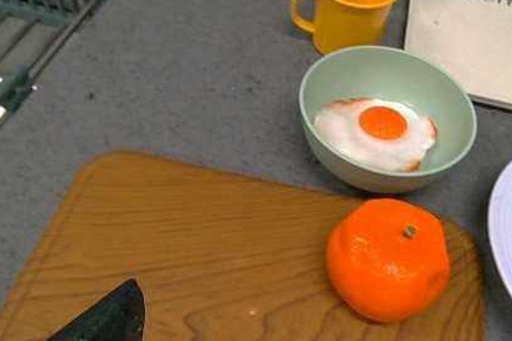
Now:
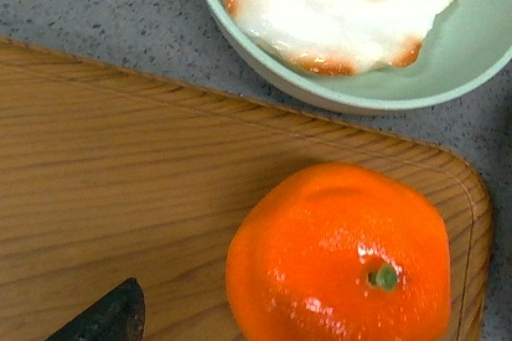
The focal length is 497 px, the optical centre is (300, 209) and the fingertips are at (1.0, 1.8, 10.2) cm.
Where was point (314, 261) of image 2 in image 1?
[374, 229]
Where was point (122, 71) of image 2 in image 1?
[261, 179]
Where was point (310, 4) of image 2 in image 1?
[358, 144]
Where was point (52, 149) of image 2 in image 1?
[227, 212]
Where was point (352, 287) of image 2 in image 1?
[394, 238]
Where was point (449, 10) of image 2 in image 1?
[433, 147]
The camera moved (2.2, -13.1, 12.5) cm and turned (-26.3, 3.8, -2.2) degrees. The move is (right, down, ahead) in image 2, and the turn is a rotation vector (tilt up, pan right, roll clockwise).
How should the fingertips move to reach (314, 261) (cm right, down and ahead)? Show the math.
In image 1: (374, 229)
Lens distortion: small
Without the rotation = (374, 229) rotated by (26.3, -3.8, 2.2) degrees = (349, -9)
Parallax in y = -9 − 261 = -270 px
Pixels from centre = -9 − 209 = -218 px
Depth = (focal length × move down − pixels from centre × move ahead) ÷ parallax = (497 × (-13.1) − (-218) × 12.5) ÷ (-270) = (-6510.7 − (-2725)) ÷ (-270) = -3785.7 ÷ (-270) = 14.0 cm
Right of the camera = (x − centre x) × depth ÷ focal length = (314 − 300) × 14.0 ÷ 497 = 0.4 cm
Down from the camera = (y − centre y) × depth ÷ focal length = (261 − 209) × 14.0 ÷ 497 = 1.5 cm
Offset = (right, down, depth) − fingertips = (0.4, 1.5, 14.0) − (1.0, 1.8, 10.2) = (-0.6, -0.3, 3.8) cm
Would closing now pinch that exact spot? no
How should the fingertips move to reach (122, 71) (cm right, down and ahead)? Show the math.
In image 1: (261, 179)
Lens distortion: small
Without the rotation = (261, 179) rotated by (26.3, -3.8, 2.2) degrees = (225, -79)
Parallax in y = -79 − 71 = -150 px
Pixels from centre = -79 − 209 = -288 px
Depth = (focal length × move down − pixels from centre × move ahead) ÷ parallax = (497 × (-13.1) − (-288) × 12.5) ÷ (-150) = (-6510.7 − (-3600)) ÷ (-150) = -2910.7 ÷ (-150) = 19.4 cm
Right of the camera = (x − centre x) × depth ÷ focal length = (122 − 300) × 19.4 ÷ 497 = -6.9 cm
Down from the camera = (y − centre y) × depth ÷ focal length = (71 − 209) × 19.4 ÷ 497 = -5.4 cm
Offset = (right, down, depth) − fingertips = (-6.9, -5.4, 19.4) − (1.0, 1.8, 10.2) = (-7.9, -7.2, 9.2) cm
Would closing now pinch that exact spot? no
